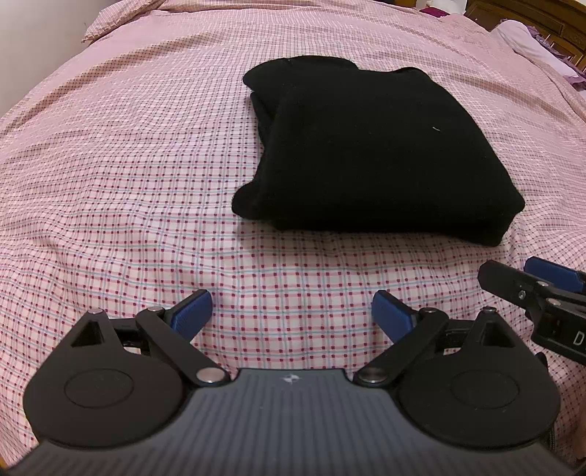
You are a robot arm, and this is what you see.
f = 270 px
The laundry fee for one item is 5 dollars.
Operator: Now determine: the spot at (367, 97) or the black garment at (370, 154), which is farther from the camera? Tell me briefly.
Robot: Farther: the spot at (367, 97)
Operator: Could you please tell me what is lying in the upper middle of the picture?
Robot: A folded piece of black fabric
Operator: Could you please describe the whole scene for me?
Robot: A folded black cloth item lies on a pale pinkish bedspread with a fine grid texture and some wrinkles. The black gripper's two jaws are open at the bottom of the view, and a few partly visible items sit near the top right.
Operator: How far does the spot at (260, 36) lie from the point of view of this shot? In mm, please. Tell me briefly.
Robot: That's 440 mm.
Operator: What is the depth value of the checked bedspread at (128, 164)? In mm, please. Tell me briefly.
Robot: 208 mm or so.
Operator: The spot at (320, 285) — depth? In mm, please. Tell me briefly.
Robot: Estimated at 167 mm.
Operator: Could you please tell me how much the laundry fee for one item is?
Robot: The laundry fee for one item is 5 dollars.
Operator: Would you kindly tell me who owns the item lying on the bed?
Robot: I can't tell from the photo
